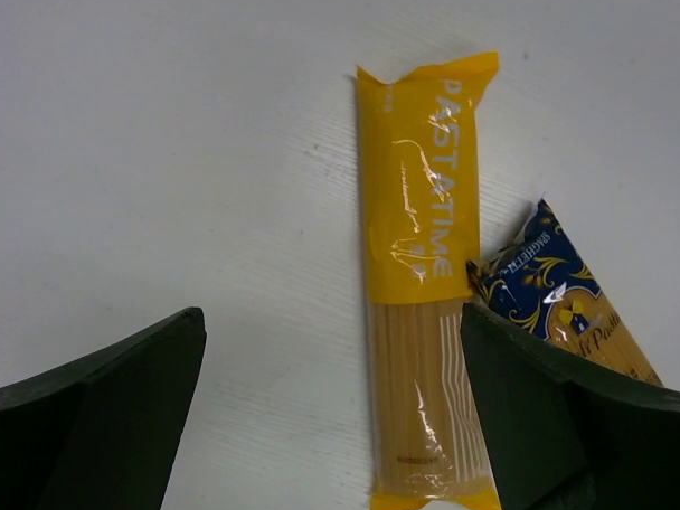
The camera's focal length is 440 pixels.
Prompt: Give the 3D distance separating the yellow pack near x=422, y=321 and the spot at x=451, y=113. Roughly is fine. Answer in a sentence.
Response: A string stretched from the yellow pack near x=422, y=321 to the spot at x=451, y=113 would measure 129 millimetres.

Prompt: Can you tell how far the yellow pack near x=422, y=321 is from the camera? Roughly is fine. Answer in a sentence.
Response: The distance between the lens and the yellow pack near x=422, y=321 is 278 millimetres.

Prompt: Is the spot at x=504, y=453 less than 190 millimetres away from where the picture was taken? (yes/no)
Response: Yes

